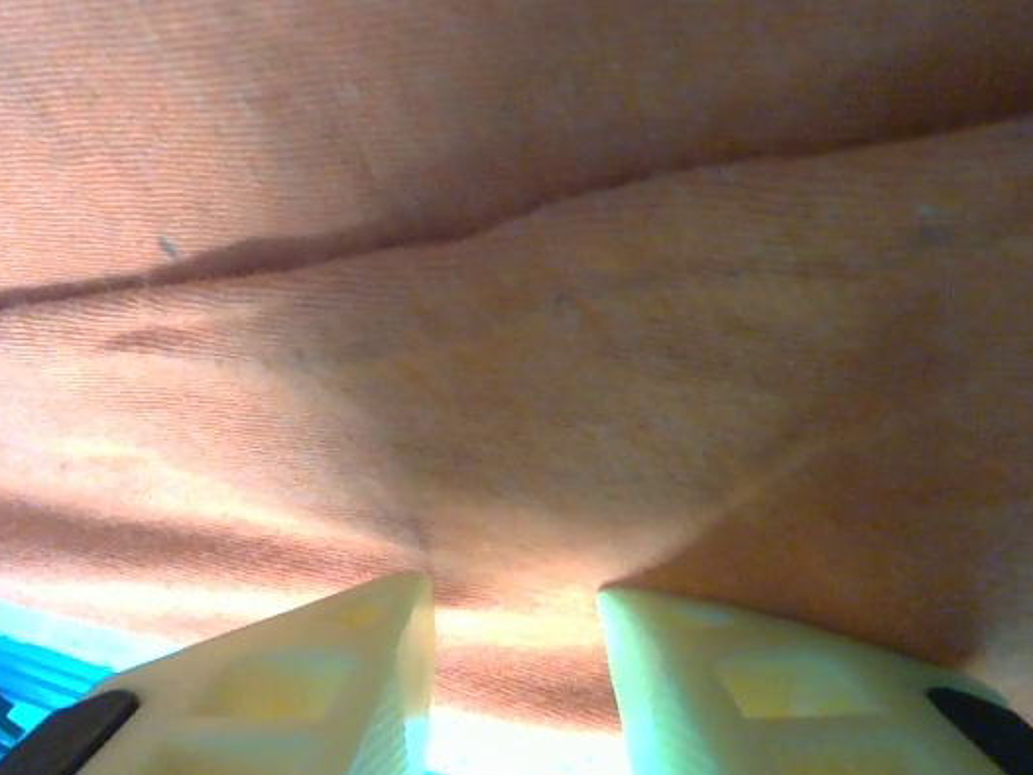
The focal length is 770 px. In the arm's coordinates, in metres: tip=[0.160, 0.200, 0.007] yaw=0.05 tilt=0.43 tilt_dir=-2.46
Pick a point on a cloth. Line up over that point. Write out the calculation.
Cloth: at (538, 225)
Where the gripper would land: (531, 598)
Offset right in the picture ~ 0.000 m
Offset up in the picture ~ 0.052 m
Picture right, in the arm's axes = (cos(yaw), sin(yaw)) = (cos(0.05), sin(0.05)) = (0.999, 0.050)
Picture up, in the arm's axes = (-sin(yaw), cos(yaw)) = (-0.050, 0.999)
Move = offset right * picture right + offset up * picture up = 0.000 * (0.999, 0.050) + 0.052 * (-0.050, 0.999) = (-0.003, 0.052) m
Goal = tip + move = (0.160, 0.200) + (-0.003, 0.052) = (0.157, 0.252) m
Length of the move = sqrt((-0.003)**2 + 0.052**2) = 0.052 m
Lined up before the move (within 0.02 m)? 0.052 >= 0.02, so no
